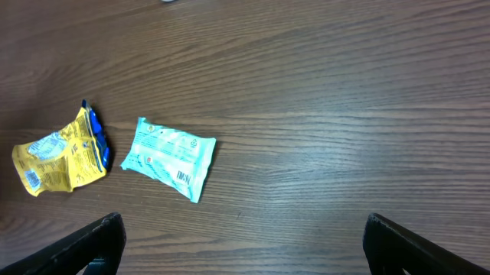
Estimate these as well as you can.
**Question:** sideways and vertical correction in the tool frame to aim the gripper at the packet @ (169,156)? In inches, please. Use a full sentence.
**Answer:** The sideways and vertical offset from the gripper's axis to the packet @ (169,156) is 3.9 inches left and 3.6 inches down.

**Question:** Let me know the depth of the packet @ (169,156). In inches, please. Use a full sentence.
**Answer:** Along the camera's viewing axis, the packet @ (169,156) is 13.2 inches out.

